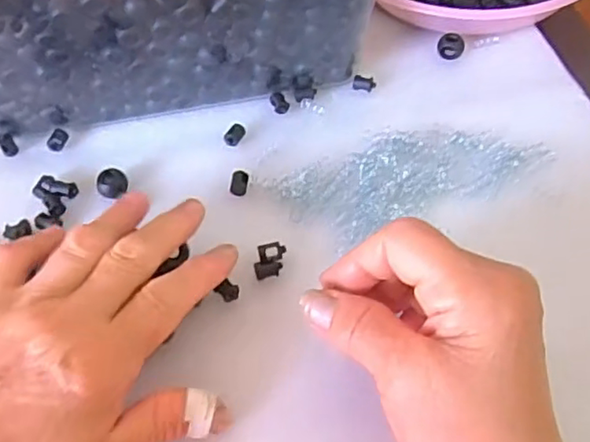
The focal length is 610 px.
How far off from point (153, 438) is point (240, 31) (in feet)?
0.753

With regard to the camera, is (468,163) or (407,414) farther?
(468,163)

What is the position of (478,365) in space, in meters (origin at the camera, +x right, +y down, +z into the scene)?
(0.061, 0.048, 0.204)

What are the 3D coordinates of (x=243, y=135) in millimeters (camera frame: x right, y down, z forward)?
(-32, -54, 385)

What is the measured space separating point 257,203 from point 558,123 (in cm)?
18.4

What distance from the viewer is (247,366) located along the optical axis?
0.962ft

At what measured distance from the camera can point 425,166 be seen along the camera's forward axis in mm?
355

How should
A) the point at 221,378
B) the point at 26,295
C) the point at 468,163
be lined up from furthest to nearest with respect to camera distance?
the point at 468,163
the point at 221,378
the point at 26,295

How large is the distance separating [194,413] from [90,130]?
8.71 inches

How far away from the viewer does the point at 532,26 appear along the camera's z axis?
428mm

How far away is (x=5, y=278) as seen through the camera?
266 millimetres

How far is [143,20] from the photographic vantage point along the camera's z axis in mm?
333

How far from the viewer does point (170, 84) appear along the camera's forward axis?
38.5 cm

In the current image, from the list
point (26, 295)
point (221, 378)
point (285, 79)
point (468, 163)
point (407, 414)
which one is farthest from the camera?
point (285, 79)

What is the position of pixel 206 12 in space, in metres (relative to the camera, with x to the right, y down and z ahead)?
(-0.049, -0.115, 0.339)

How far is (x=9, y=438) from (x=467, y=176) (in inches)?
10.27

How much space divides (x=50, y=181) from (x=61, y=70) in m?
0.066

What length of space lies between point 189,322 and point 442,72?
238 millimetres

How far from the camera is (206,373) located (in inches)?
11.40

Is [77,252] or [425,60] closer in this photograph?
[77,252]

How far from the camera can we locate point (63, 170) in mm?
383

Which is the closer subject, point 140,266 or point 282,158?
point 140,266

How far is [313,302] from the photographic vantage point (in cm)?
25.8
